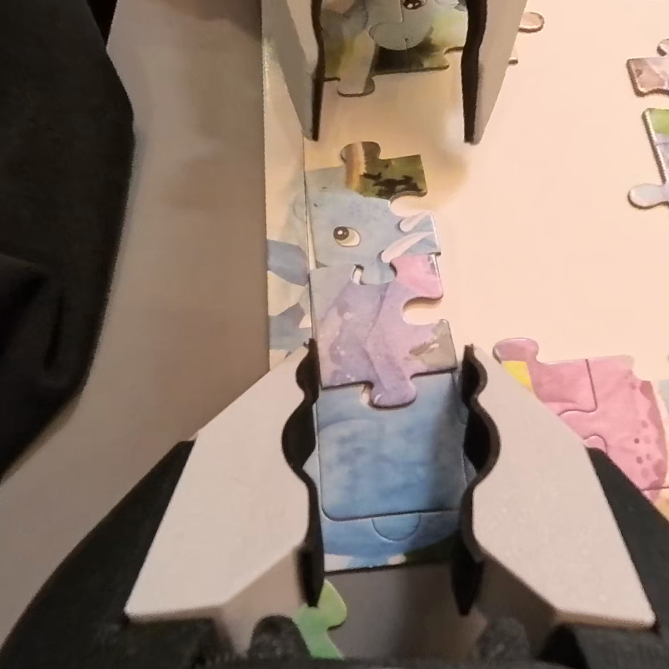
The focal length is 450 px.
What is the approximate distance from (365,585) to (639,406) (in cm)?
10.8

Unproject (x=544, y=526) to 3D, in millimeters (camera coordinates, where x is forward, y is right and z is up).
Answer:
(67, 35, -32)

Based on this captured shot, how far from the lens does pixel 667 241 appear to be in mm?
160

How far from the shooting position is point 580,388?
14.3cm

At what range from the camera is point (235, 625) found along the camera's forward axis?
0.062m

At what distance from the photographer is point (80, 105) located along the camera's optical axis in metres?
0.188

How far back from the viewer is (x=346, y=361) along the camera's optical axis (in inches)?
6.20

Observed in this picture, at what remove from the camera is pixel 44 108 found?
0.599 feet

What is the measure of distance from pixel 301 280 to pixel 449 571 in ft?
0.369

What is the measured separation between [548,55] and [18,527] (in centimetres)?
27.1

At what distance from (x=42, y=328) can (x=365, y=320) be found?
0.104 m

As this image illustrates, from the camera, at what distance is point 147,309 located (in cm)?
17.6

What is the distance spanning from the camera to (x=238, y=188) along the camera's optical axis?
0.630ft

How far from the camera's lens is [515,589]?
59 mm

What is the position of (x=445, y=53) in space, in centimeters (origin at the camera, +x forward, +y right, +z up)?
(20.8, 5.1, 12.0)

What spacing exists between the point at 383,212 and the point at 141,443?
0.120 metres

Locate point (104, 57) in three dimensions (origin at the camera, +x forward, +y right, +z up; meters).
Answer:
(0.200, -0.085, 0.103)
